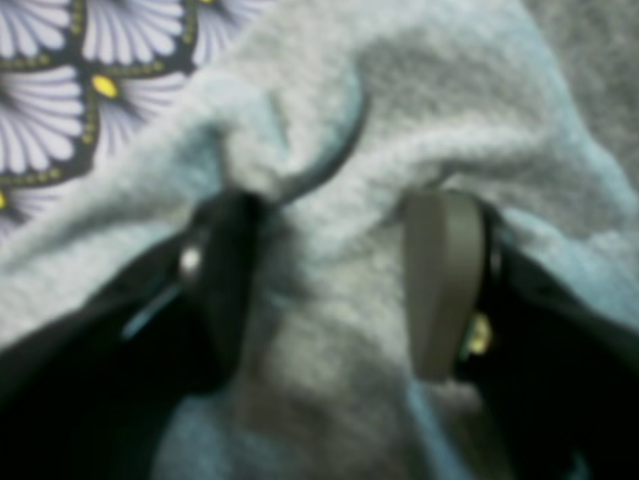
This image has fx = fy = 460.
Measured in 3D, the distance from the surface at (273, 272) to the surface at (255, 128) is 4cm.
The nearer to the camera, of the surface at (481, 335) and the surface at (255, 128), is the surface at (481, 335).
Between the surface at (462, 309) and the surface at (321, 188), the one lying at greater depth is the surface at (321, 188).
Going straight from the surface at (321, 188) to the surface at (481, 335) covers 5cm.
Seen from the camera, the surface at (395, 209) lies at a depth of 12cm.
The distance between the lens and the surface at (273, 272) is 12cm.
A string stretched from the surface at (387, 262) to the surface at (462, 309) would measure 3cm.
